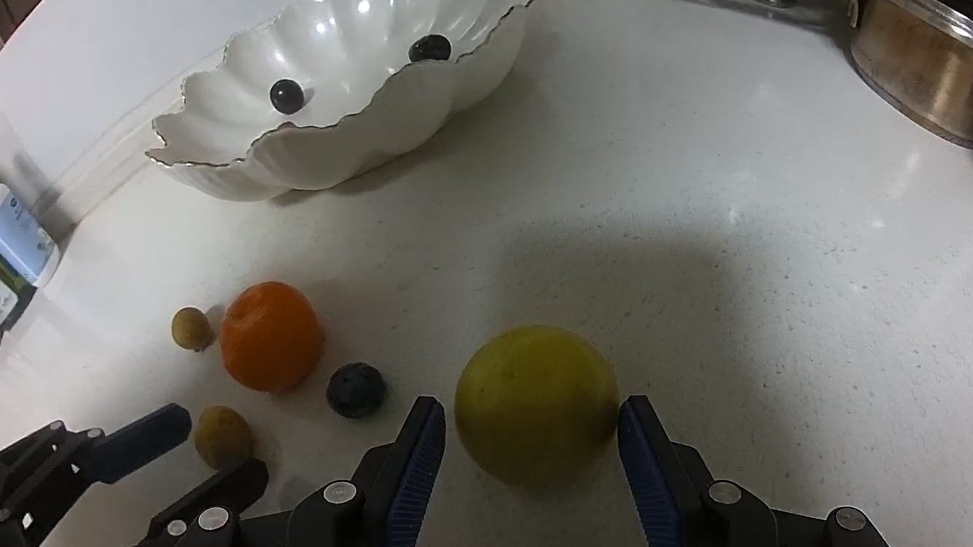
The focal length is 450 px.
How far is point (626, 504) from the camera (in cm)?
12.8
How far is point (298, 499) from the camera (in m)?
0.140
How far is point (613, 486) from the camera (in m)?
0.132
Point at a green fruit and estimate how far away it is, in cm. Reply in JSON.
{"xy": [533, 402], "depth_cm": 10.9}
